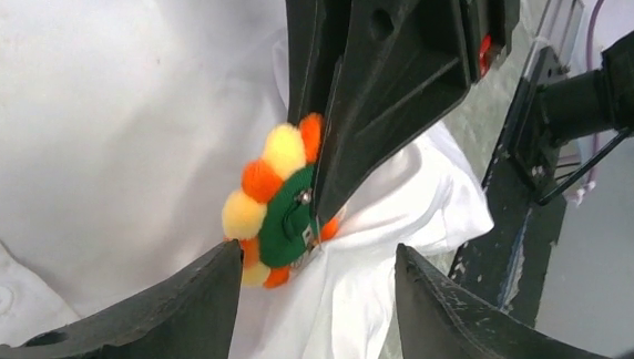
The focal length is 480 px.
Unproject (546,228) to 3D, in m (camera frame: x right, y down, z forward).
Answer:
(0.226, 0.048, 0.458)

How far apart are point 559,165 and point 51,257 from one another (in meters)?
0.48

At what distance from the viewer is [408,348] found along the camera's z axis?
116 mm

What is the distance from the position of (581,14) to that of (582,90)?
0.29m

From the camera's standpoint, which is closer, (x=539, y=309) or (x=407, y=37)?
(x=407, y=37)

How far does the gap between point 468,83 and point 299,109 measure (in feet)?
0.22

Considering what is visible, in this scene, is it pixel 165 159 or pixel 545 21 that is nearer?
pixel 165 159

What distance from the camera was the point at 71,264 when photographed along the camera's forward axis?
18.9 centimetres

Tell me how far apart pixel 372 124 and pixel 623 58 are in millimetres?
362

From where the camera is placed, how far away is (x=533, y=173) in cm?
44.6

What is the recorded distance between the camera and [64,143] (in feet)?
0.65

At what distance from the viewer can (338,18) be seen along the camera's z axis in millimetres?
164

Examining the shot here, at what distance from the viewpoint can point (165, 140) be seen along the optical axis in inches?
8.89

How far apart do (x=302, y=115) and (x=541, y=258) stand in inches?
13.85

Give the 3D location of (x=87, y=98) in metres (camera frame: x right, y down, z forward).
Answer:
(-0.097, -0.034, 0.207)

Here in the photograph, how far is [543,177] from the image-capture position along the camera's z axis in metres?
0.46

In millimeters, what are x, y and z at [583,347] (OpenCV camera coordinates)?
(270, 170, 464)

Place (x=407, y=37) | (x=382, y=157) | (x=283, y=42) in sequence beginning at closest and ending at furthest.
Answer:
(x=407, y=37), (x=382, y=157), (x=283, y=42)

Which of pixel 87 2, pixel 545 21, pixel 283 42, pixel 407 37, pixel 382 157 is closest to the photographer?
pixel 407 37

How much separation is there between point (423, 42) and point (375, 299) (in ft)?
0.53

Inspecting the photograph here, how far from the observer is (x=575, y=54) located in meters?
0.62

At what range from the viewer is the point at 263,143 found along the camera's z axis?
26.0 cm

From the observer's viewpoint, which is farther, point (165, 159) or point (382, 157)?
point (165, 159)
